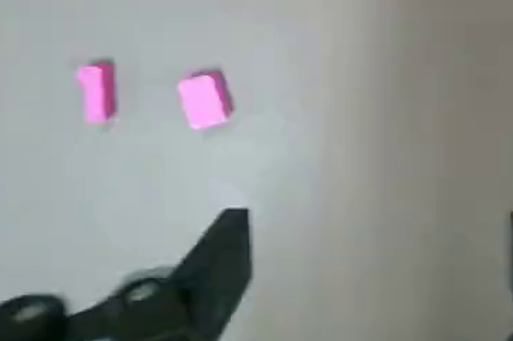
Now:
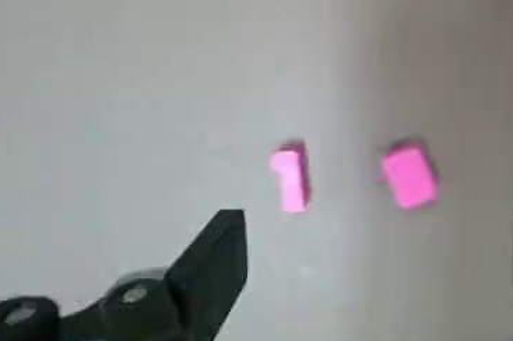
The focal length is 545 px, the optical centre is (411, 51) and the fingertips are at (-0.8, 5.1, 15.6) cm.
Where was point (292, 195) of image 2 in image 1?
[96, 106]
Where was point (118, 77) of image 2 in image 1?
out of view
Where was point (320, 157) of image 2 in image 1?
[125, 74]
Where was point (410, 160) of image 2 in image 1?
[202, 85]
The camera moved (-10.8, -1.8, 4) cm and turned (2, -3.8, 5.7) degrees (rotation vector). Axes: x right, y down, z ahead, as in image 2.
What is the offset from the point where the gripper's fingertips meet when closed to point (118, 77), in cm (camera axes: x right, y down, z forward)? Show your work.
Match in image 1: out of view, so can't triangulate
Depth ≈ 32.4 cm
Right of the camera ≈ -17.7 cm
Down from the camera ≈ 1.6 cm
Offset = (right, down, depth) - fingertips = (-17.7, 1.6, 32.4) - (-0.8, 5.1, 15.6) = (-16.9, -3.5, 16.8) cm
Would the fingertips close on that exact spot? no
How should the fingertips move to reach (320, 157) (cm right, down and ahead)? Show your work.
Match in image 1: (125, 74)
Lens distortion: small
Corrected for the turn = (125, 74) rotated by (-2, 3.8, -5.7) degrees = (173, 118)
Parallax in x = 173 - 320 = -147 px
Pixels from centre = 173 - 411 = -238 px
Depth = (focal length * move right - pixels from centre * move ahead) / parallax = (545 * (-10.8) - (-238) * 4) / (-147) = (-5886 - (-952)) / (-147) = -4934 / (-147) = 33.6 cm
Right of the camera = (x - centre x) * depth / focal length = (320 - 411) * 33.6 / 545 = -5.6 cm
Down from the camera = (y - centre y) * depth / focal length = (157 - 51) * 33.6 / 545 = 6.5 cm
Offset = (right, down, depth) - fingertips = (-5.6, 6.5, 33.6) - (-0.8, 5.1, 15.6) = (-4.8, 1.4, 18.0) cm
Would the fingertips close on that exact spot? no
